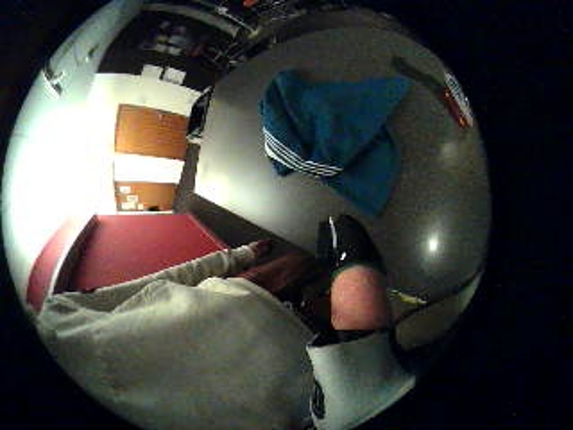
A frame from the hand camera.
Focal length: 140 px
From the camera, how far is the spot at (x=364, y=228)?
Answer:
198 mm
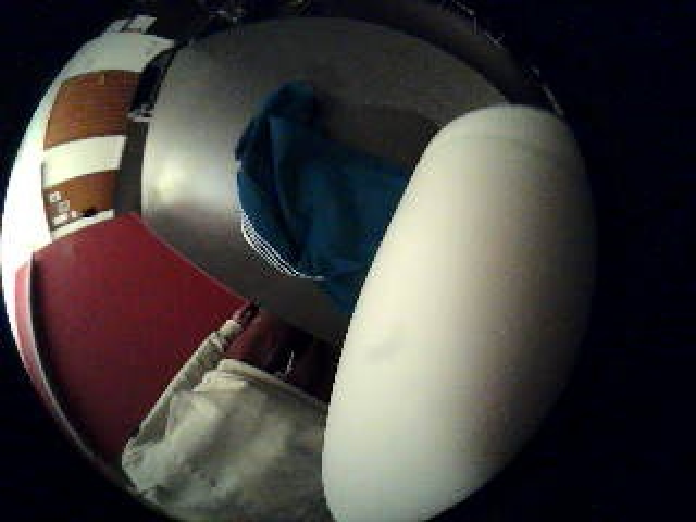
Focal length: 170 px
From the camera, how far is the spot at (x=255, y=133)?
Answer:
189 mm
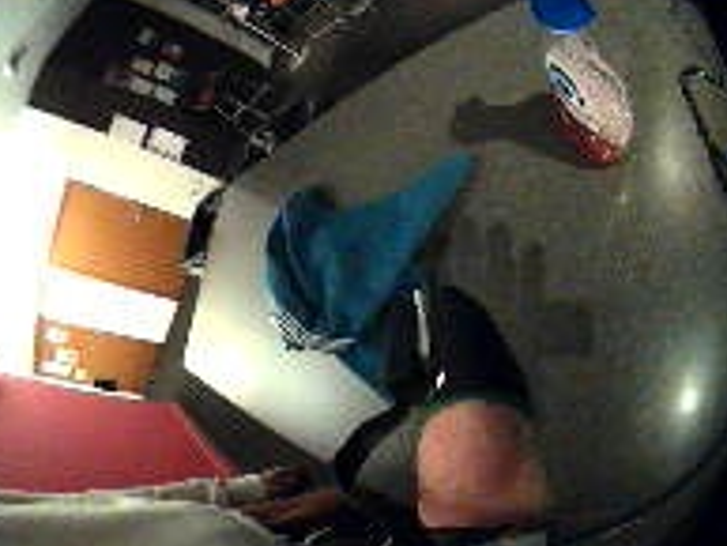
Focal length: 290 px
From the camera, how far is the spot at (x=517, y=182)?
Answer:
311 mm
